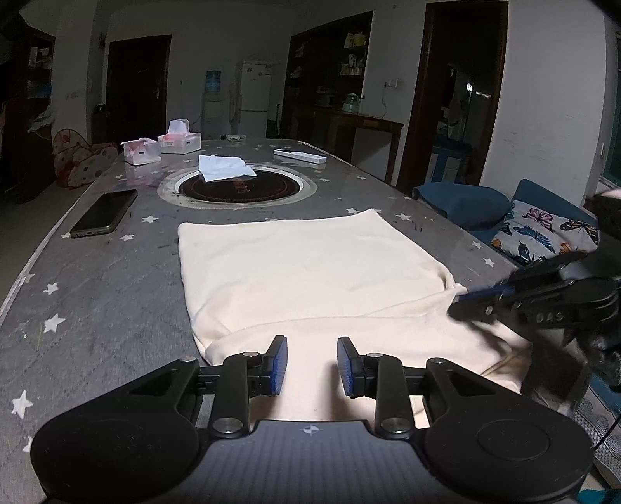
Judge whether the spot at (x=157, y=92) lies more than 6 m away from the camera.
1) Yes
2) No
2) No
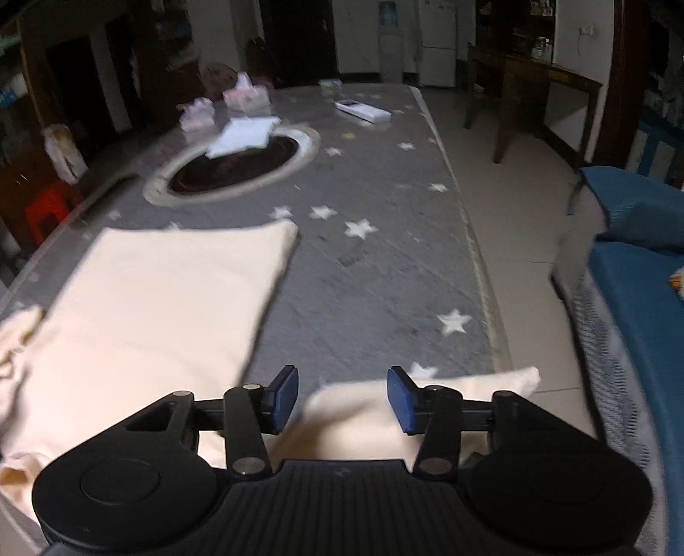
Judge whether the spot at (x=358, y=239) lies more than 0.2 m away from the camera.
1) Yes
2) No
1) Yes
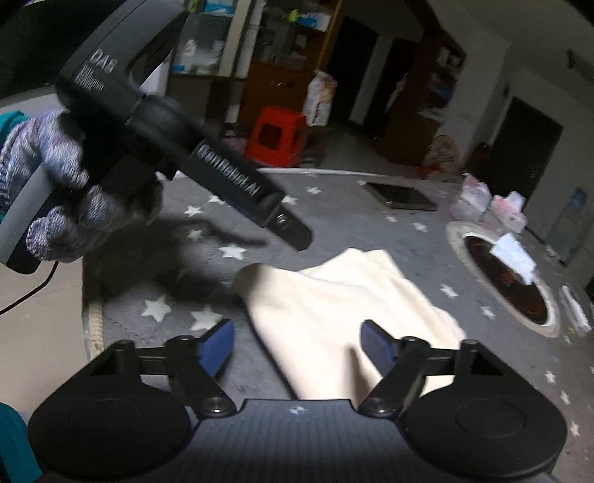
Judge whether the spot at (x=66, y=287) lies more than 1.8 m away from the camera.
1) No
2) Yes
1) No
